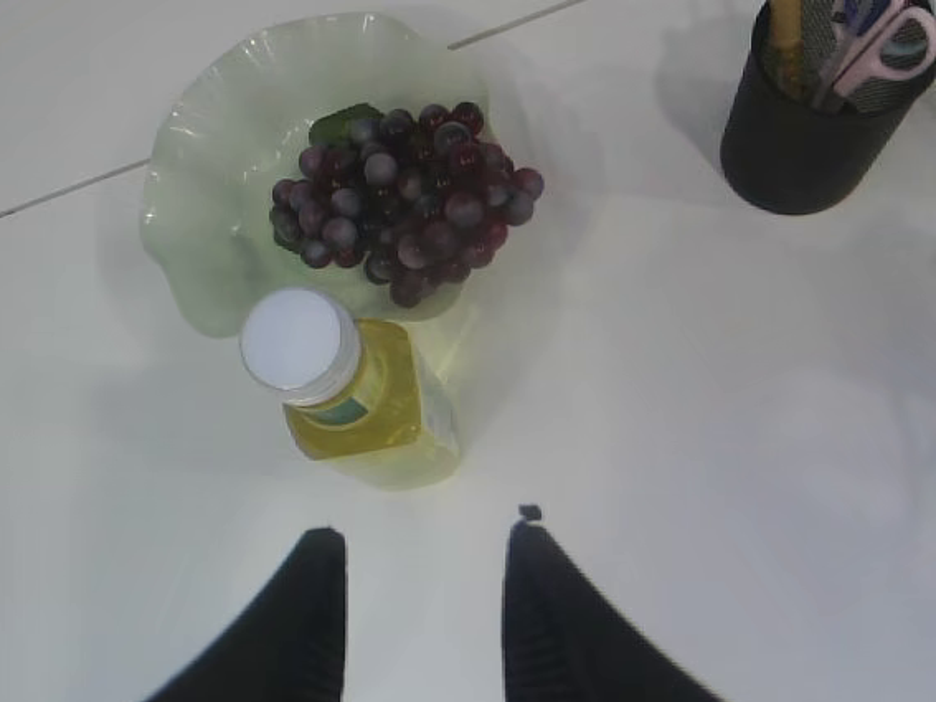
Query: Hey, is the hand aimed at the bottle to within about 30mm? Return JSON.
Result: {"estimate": false}
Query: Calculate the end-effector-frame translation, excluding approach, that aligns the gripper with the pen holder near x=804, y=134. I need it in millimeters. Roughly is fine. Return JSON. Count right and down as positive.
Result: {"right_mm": 183, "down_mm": -41}
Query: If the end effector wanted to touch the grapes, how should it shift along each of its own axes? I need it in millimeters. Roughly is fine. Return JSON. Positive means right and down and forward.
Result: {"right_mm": -5, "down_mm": -4, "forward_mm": 343}
